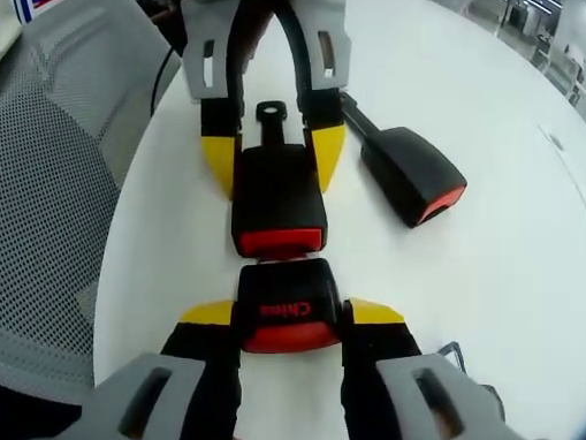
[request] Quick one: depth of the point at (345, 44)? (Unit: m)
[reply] Around 0.110 m.
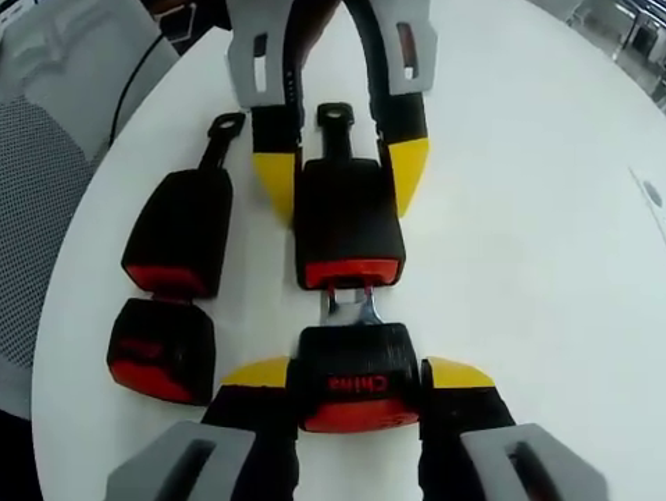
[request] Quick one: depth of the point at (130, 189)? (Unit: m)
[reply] Around 0.182 m.
